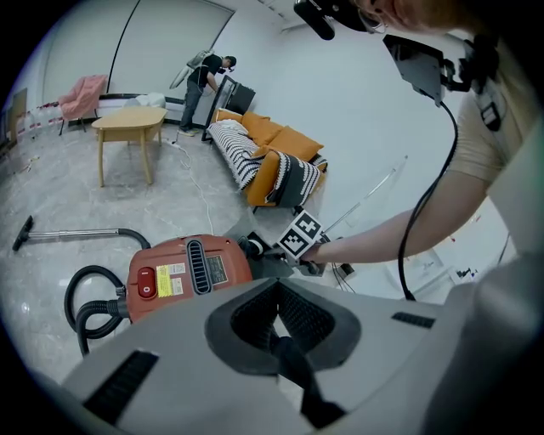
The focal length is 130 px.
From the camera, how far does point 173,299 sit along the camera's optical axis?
0.546 feet

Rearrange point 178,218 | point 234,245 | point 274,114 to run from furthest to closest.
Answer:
point 274,114, point 178,218, point 234,245

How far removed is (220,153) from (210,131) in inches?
14.09

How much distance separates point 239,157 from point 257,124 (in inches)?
35.66

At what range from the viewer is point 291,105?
4.514ft

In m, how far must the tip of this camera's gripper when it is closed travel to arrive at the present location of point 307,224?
0.184

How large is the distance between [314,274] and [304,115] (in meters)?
1.669

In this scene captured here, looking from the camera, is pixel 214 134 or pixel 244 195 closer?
pixel 244 195

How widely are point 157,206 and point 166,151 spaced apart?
36.63 inches

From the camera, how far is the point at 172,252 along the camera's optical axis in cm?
22.1

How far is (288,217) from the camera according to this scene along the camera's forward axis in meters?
1.347

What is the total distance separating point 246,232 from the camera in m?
0.431

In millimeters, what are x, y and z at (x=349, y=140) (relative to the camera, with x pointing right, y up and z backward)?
(684, 697, -973)

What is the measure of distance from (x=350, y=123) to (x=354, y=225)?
0.947m

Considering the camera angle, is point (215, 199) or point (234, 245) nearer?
point (234, 245)

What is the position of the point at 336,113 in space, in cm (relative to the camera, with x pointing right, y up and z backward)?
(61.8, 104.0, -100.9)

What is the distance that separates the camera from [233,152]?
39.76 inches

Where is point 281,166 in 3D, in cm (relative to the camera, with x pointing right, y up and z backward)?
(4.4, 30.4, -73.6)

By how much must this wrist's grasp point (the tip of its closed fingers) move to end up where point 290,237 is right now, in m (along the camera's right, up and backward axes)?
(0.027, 0.009, -0.166)

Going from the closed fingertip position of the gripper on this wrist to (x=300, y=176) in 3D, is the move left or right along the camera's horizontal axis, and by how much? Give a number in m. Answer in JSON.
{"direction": "right", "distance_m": 0.175}

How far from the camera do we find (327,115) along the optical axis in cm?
107.7

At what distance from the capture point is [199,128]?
2.087 m

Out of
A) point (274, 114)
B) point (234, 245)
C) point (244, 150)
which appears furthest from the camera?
point (274, 114)

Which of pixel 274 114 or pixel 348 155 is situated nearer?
pixel 348 155

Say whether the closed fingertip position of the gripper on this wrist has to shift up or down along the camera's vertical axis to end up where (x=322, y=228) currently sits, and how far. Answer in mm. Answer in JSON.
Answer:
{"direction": "up", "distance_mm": 28}

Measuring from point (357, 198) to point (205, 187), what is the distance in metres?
1.329

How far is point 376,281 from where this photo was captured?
0.669m
